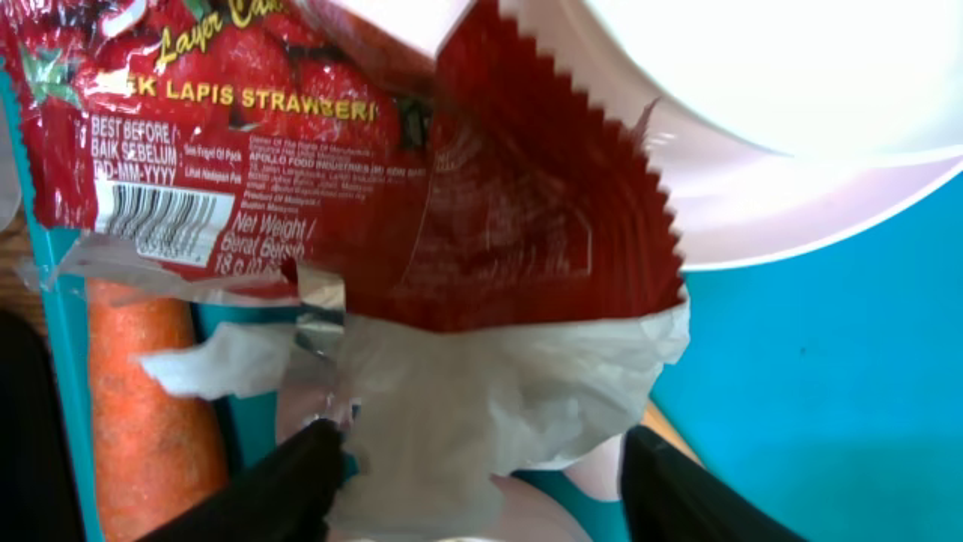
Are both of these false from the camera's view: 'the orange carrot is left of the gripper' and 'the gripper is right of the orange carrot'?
no
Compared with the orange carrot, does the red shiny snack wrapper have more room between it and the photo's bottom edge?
yes
